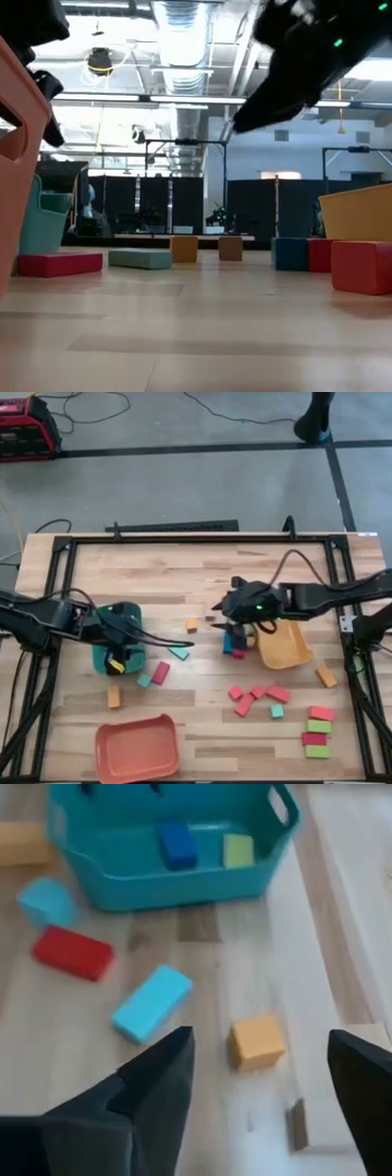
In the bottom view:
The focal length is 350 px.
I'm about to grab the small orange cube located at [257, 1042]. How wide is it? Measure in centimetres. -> Probably around 4.2 centimetres.
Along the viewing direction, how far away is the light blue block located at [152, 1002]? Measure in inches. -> I'd say 10.4 inches.
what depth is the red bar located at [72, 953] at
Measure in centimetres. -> It's about 28.1 centimetres away.
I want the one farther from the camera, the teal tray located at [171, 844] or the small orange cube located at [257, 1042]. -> My answer is the teal tray.
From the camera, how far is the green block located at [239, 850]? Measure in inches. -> It's about 14.4 inches away.
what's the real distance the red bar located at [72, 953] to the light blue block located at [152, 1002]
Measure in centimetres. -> ~8.0 centimetres
